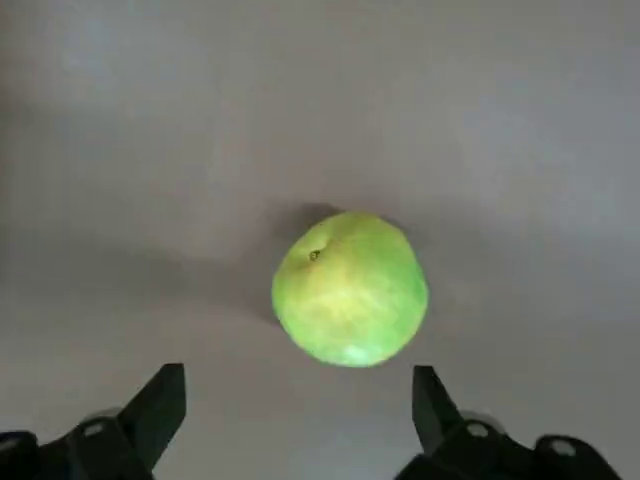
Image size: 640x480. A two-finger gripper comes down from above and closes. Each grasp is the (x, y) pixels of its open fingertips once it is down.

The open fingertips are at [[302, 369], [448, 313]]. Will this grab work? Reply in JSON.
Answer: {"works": false, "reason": "slips"}

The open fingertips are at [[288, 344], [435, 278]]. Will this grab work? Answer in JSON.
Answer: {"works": true}

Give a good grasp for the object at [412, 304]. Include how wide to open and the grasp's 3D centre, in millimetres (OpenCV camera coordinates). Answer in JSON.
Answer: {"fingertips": [[271, 315], [425, 257]], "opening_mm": 90, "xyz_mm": [14, 23, 213]}

